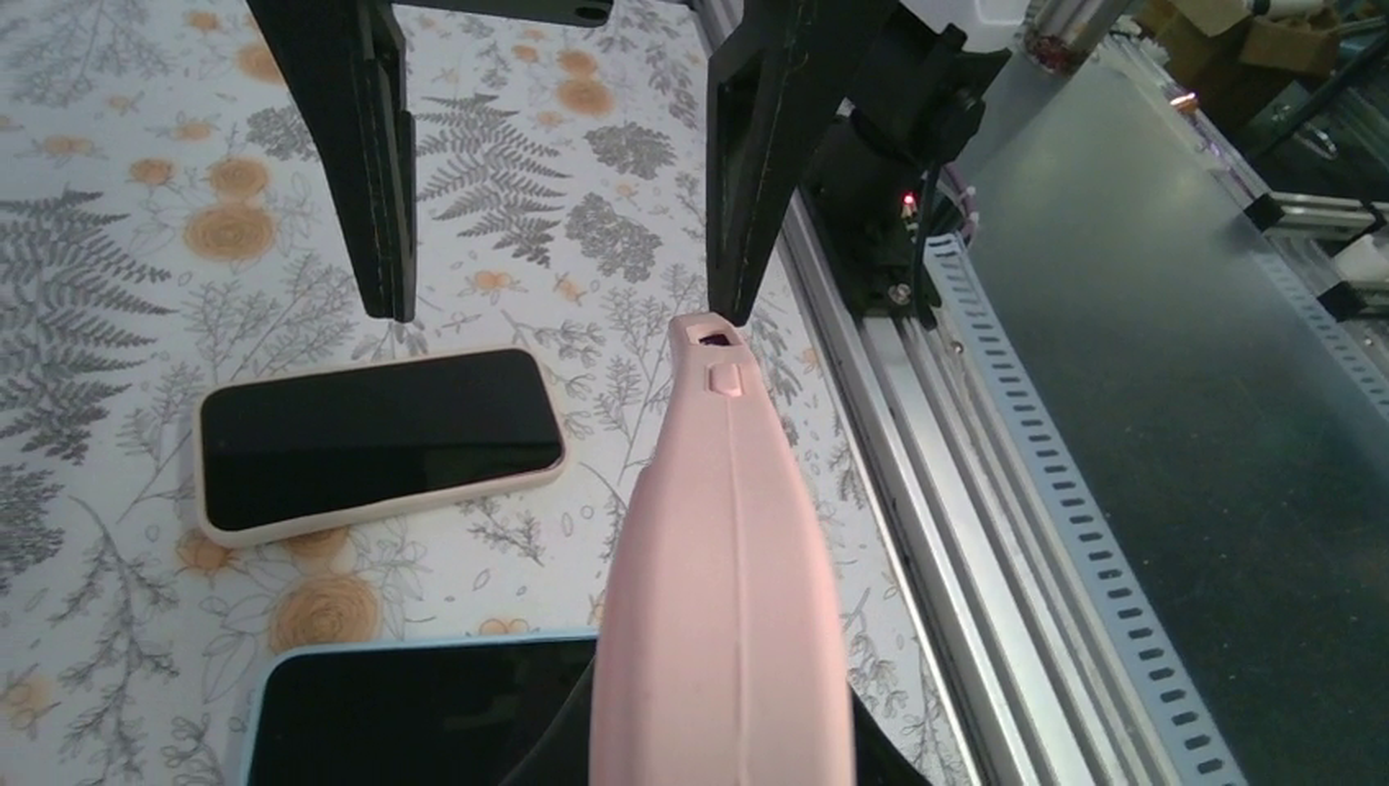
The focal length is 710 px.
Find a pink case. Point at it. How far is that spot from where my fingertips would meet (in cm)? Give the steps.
Where the fingertips would meet: at (711, 647), depth: about 9.5 cm
Pink case: at (721, 688), depth: about 6.6 cm
Forward = object depth - fingertip depth = 6.6 - 9.5 = -2.9 cm
Right of the fingertips: about 0.0 cm
Down from the fingertips: about -0.7 cm
Total distance = sqrt(forward^2 + right^2 + down^2) = sqrt((-2.9)^2 + 0.0^2 + (-0.7)^2) = 3.0 cm
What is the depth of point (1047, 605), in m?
0.378
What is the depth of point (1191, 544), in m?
0.429
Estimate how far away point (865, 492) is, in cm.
38.9
